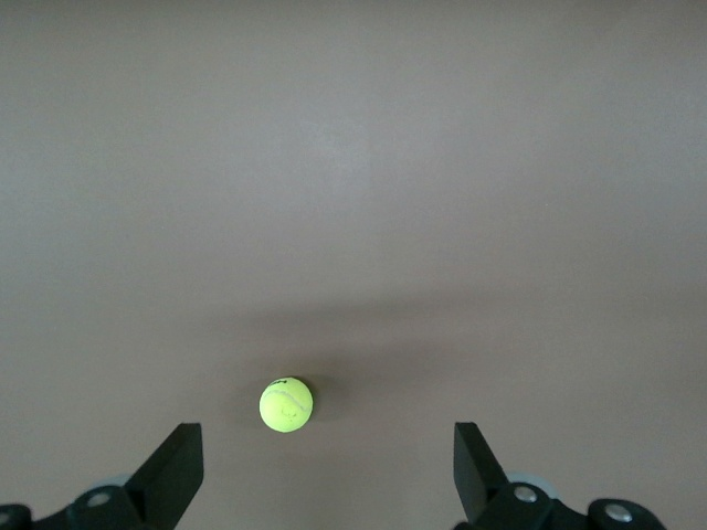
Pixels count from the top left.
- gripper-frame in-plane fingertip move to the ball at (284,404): Left: 8.5 centimeters, down: 14.9 centimeters.
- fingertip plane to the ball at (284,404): 38.4 centimeters.
